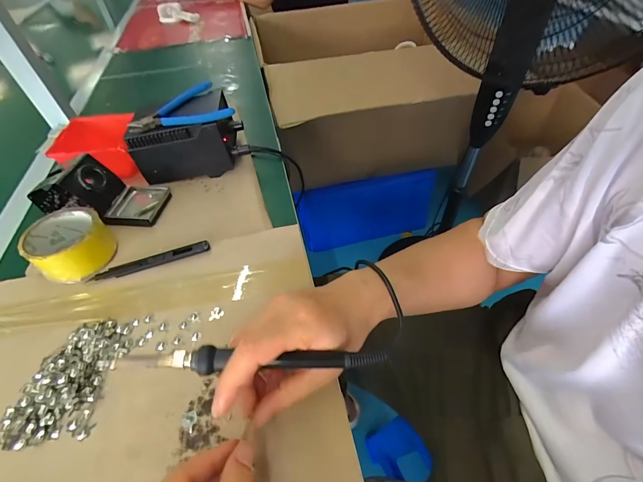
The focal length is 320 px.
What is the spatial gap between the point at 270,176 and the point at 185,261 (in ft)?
0.669

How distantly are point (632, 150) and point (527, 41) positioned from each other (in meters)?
0.465

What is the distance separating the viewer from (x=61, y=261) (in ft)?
1.197

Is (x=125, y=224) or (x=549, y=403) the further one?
(x=125, y=224)

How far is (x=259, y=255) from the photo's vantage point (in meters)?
0.398

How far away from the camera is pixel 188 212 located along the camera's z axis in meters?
0.458

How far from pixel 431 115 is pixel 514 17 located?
75.9 cm

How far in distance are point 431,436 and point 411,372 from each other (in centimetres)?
7.6

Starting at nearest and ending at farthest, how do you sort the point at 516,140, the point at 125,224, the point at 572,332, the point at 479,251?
the point at 572,332
the point at 479,251
the point at 125,224
the point at 516,140

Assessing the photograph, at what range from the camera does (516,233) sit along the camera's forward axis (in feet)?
1.071

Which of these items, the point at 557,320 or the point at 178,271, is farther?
the point at 178,271

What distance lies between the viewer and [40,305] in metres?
0.363

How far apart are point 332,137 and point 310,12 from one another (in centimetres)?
46.7

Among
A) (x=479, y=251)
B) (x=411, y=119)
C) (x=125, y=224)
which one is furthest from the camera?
(x=411, y=119)

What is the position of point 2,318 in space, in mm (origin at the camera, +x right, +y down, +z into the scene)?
(-362, 88, 354)

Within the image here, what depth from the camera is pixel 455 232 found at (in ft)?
1.316

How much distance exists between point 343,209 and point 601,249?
3.391 feet

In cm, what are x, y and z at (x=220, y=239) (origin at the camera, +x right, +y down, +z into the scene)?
(-13.4, -0.3, 41.9)

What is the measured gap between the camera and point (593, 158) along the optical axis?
0.242 meters

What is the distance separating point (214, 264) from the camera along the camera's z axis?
39.1 centimetres

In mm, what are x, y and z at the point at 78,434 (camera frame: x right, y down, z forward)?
(-214, 170, 274)

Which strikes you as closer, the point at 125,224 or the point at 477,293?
the point at 477,293

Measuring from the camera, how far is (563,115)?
1542mm
